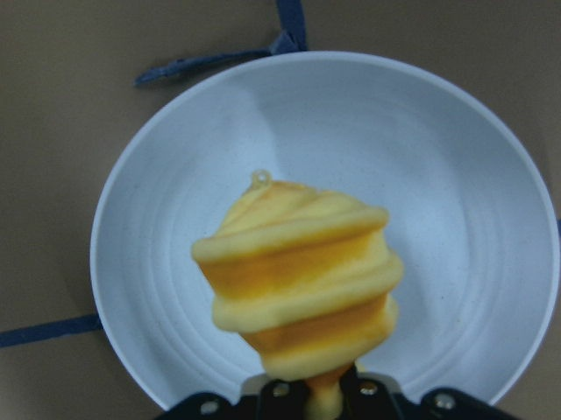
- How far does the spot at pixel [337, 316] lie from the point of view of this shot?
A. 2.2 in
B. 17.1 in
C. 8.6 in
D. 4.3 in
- D.
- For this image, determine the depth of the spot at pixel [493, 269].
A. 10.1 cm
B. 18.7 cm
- B.
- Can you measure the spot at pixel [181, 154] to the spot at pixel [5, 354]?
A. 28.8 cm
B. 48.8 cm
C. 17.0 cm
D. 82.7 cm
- C.
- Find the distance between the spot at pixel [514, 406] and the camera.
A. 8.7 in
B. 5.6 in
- A.
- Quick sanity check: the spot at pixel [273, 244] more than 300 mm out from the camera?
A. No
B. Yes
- A.
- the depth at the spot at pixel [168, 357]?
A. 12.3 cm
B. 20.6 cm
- B.
